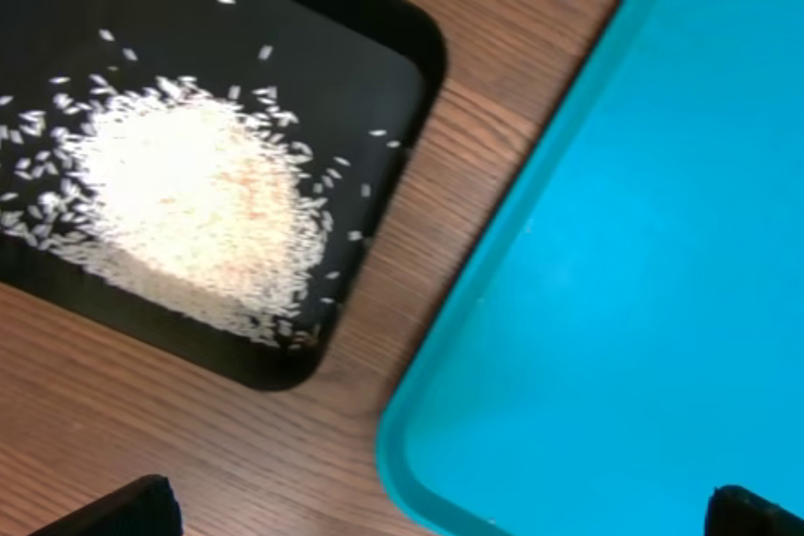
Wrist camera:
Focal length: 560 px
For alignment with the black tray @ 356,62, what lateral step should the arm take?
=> left 0.043 m
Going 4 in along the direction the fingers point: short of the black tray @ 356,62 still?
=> yes
